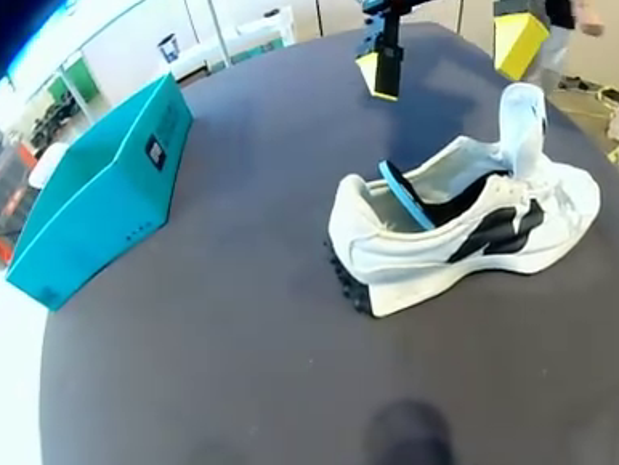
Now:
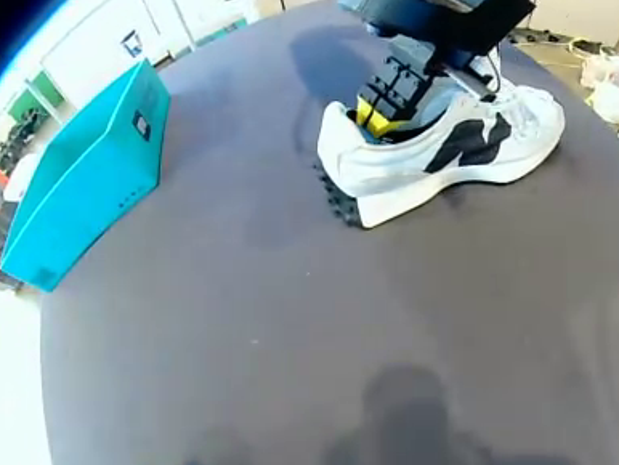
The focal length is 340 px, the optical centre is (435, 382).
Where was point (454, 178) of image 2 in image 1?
[476, 267]
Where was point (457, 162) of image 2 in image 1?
[482, 252]
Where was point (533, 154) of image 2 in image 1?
[563, 242]
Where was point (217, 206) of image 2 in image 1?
[224, 260]
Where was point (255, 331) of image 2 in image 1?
[255, 413]
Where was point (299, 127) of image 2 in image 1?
[317, 179]
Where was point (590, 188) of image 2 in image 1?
[618, 279]
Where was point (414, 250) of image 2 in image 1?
[426, 347]
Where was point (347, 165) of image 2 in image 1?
[359, 253]
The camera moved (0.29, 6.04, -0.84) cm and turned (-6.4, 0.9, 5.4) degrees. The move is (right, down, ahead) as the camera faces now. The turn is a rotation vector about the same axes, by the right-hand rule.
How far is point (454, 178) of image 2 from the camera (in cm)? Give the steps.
Match in image 1: (476, 267)
Lens distortion: too large to triangulate
Depth ≈ 29.9 cm
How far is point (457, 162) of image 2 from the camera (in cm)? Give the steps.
Match in image 1: (482, 252)
Lens distortion: too large to triangulate
Depth ≈ 27.2 cm
